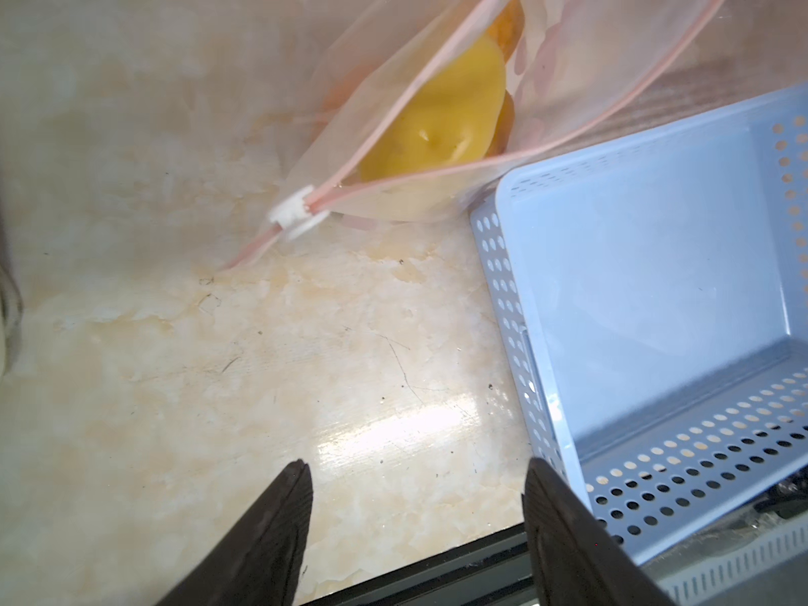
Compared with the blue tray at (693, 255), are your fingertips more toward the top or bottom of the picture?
Bottom.

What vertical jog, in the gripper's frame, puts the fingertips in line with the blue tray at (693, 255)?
3.2 centimetres down.

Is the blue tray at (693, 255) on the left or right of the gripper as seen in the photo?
right

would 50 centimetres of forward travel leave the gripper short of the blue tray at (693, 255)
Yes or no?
No.

